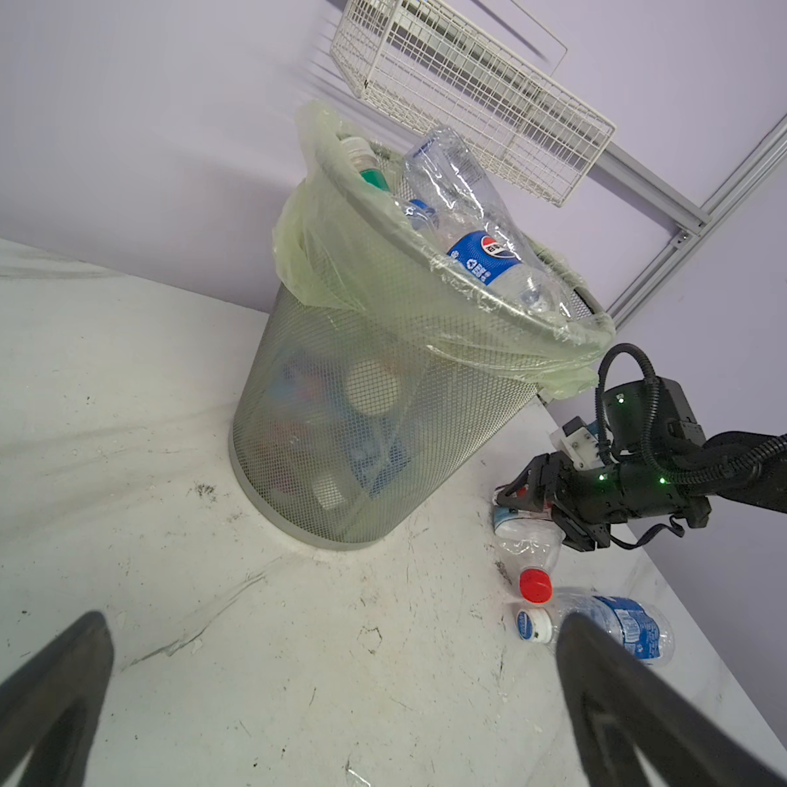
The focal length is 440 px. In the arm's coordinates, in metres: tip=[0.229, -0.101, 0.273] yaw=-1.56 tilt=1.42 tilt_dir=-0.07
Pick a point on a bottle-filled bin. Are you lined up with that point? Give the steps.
Bottle-filled bin: pixel (375, 435)
Spot straight below the gripper: below the image
Error right in the image ≈ 0.084 m
Error up in the image ≈ 0.207 m
Image right, in the arm's axes = (cos(yaw), sin(yaw)) = (cos(-1.56), sin(-1.56)) = (0.011, -1.000)
Image up, in the arm's axes = (-sin(yaw), cos(yaw)) = (1.000, 0.011)
Move = error right * image right + error up * image up = 0.084 * (0.011, -1.000) + 0.207 * (1.000, 0.011) = (0.208, -0.082) m
Goal = tip + move = (0.229, -0.101) + (0.208, -0.082) = (0.437, -0.183) m
Length of the move = sqrt(0.208^2 + (-0.082)^2) = 0.224 m
Lined up (within 0.02 m)? 0.224 >= 0.02, so no
